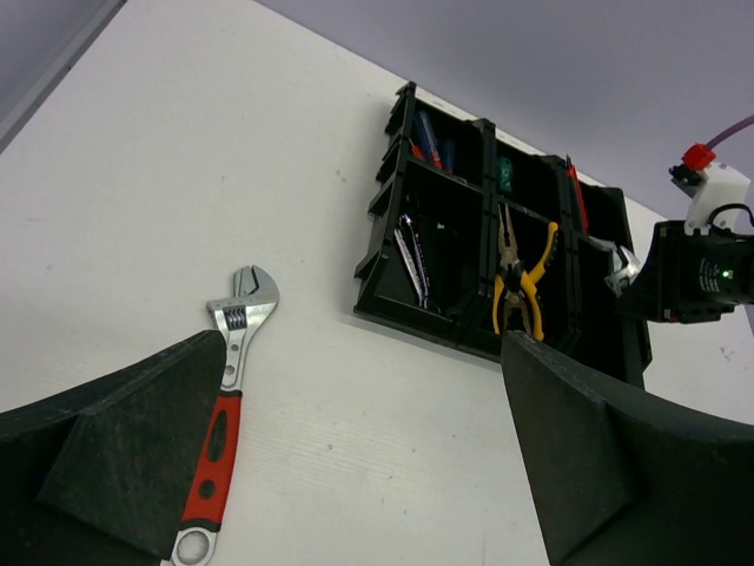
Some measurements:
**Once the picture is given a quarter turn to the left, is the pliers at pixel <514, 282> positioned lower or higher than the wrench at pixel <239, 315>?**
Higher.

**If this photo were flipped vertically, top to bottom, would the wrench at pixel <239, 315> be on the left or right side of the pliers at pixel <514, 282>?**
Left.

